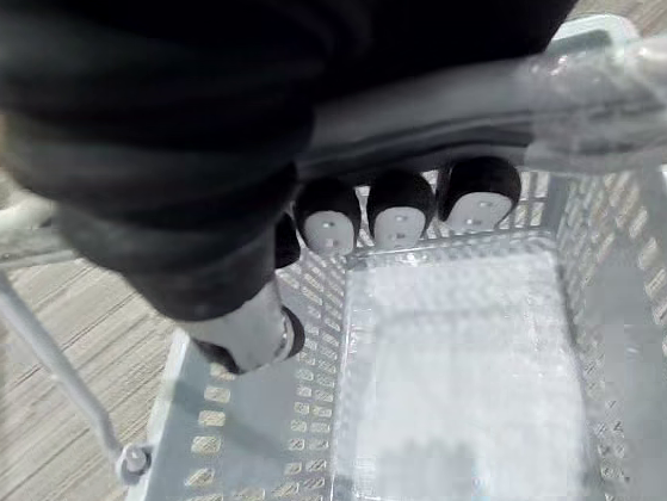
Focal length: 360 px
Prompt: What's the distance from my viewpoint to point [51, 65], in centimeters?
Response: 4.1

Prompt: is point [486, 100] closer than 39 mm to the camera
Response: nope

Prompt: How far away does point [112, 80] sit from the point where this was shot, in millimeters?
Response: 43

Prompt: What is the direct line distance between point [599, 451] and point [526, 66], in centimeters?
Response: 34.1

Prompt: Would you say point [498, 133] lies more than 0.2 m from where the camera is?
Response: nope

